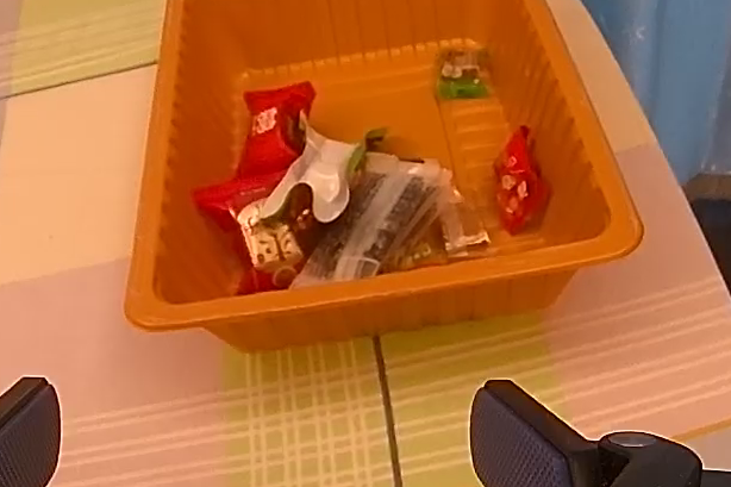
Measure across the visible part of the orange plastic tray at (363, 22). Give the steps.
True span ≈ 21.7 cm
Edge pixels: (145, 172), (592, 107)
Span in pixels = √((592 - 145)² + (172 - 107)²) = 452 px
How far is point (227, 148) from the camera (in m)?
0.523
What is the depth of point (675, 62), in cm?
113.2
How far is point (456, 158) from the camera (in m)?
0.491
